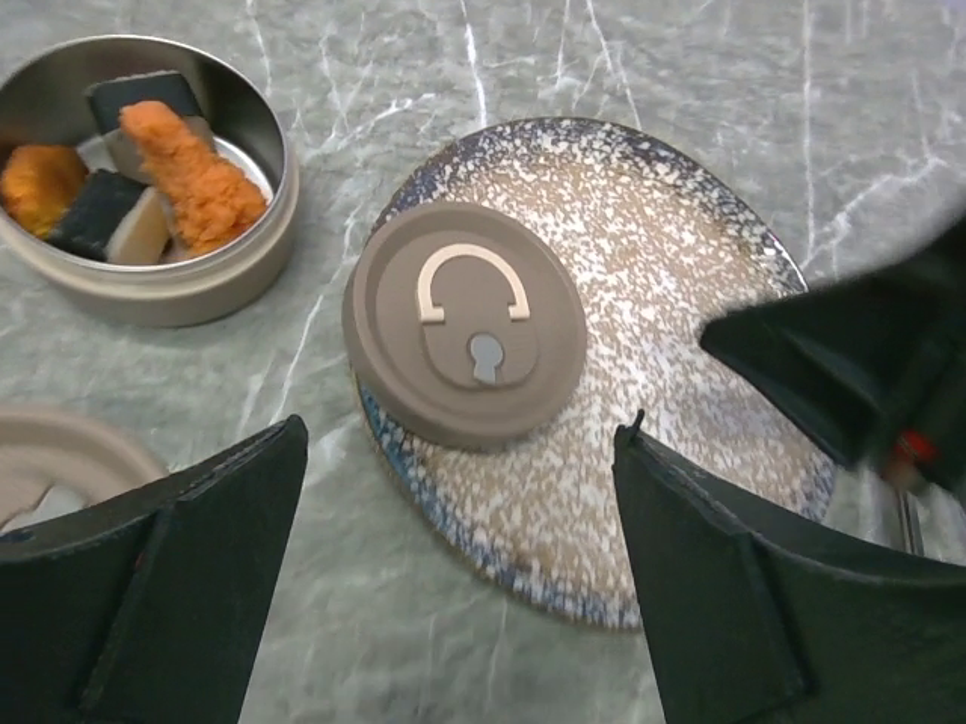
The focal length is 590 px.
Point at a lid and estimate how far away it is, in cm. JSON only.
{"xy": [464, 323], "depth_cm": 26.6}
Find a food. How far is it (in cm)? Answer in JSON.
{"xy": [41, 180], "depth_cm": 21.4}
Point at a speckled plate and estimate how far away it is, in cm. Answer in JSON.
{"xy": [661, 249], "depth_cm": 34.6}
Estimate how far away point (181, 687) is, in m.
0.09
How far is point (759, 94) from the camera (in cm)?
43.5
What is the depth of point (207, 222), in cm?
24.7
